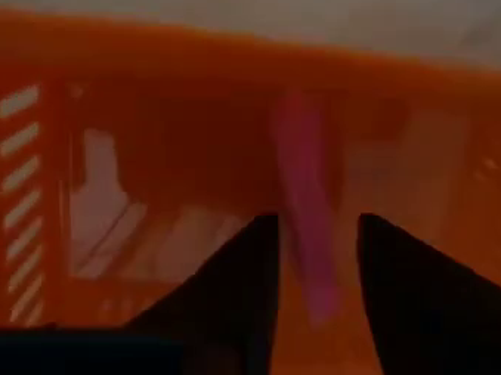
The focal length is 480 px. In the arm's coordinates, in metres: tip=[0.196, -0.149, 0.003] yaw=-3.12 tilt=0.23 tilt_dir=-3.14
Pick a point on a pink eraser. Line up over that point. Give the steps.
Pink eraser: at (302, 204)
Going straight down, the gripper lands at: (309, 213)
Offset right in the image ≈ -0.002 m
Offset up in the image ≈ 0.002 m
Image right, in the arm's axes = (cos(yaw), sin(yaw)) = (cos(-3.12), sin(-3.12)) = (-1.000, -0.022)
Image up, in the arm's axes = (-sin(yaw), cos(yaw)) = (0.022, -1.000)
Move = offset right × image right + offset up × image up = -0.002 × (-1.000, -0.022) + 0.002 × (0.022, -1.000) = (0.002, -0.002) m
Goal = tip + move = (0.196, -0.149) + (0.002, -0.002) = (0.198, -0.151) m
Length of the move = √(0.002² + (-0.002)²) = 0.003 m
Lined up already (within 0.02 m)? 0.003 < 0.02, so yes
